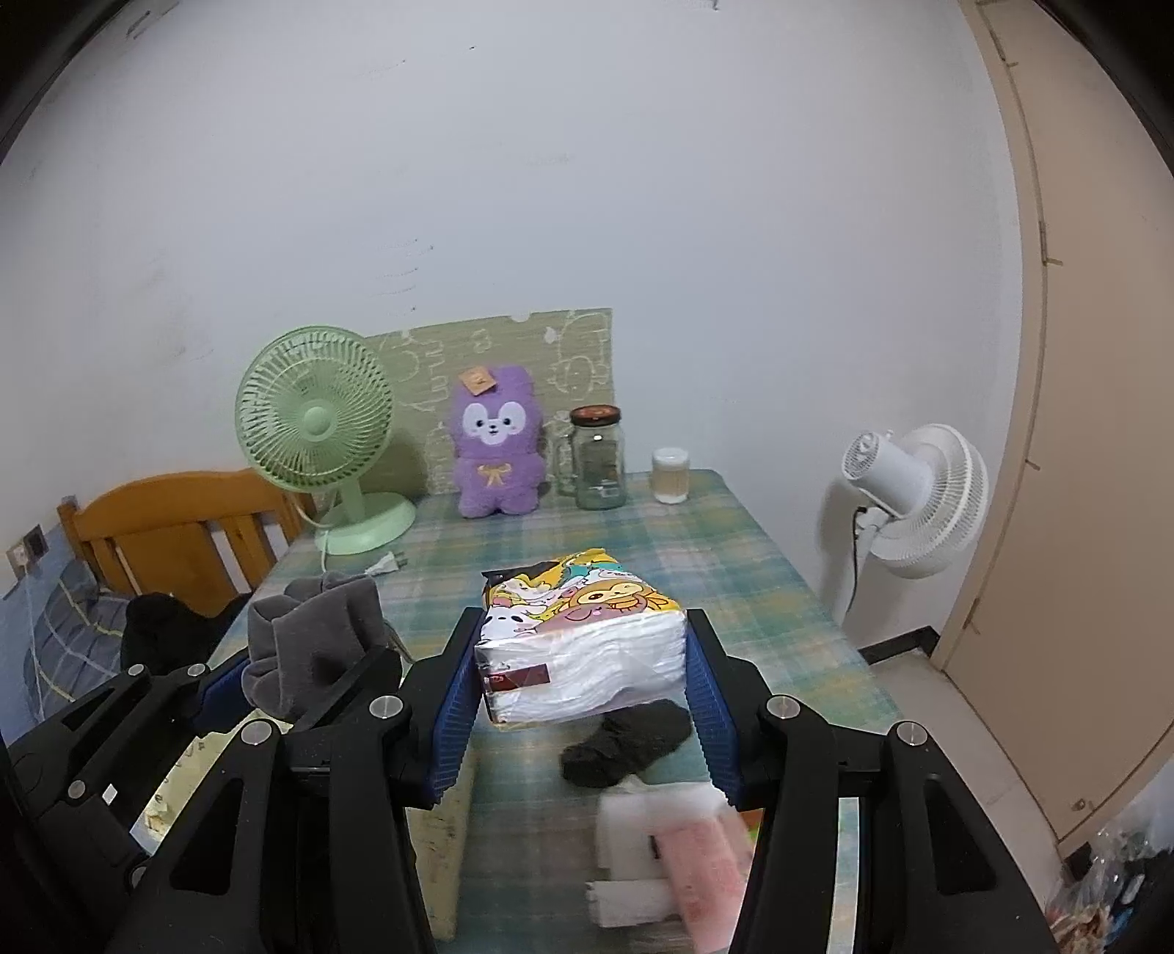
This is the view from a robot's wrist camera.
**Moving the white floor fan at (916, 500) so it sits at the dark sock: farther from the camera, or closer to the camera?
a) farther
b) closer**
b) closer

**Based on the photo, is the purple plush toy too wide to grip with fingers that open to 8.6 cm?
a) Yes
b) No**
a) Yes

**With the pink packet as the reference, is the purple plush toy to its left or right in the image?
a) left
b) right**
a) left

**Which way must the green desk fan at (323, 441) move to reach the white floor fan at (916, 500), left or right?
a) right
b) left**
a) right

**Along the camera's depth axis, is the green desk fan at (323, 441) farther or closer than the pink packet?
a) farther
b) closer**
a) farther

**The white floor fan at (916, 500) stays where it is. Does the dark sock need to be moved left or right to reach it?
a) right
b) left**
a) right

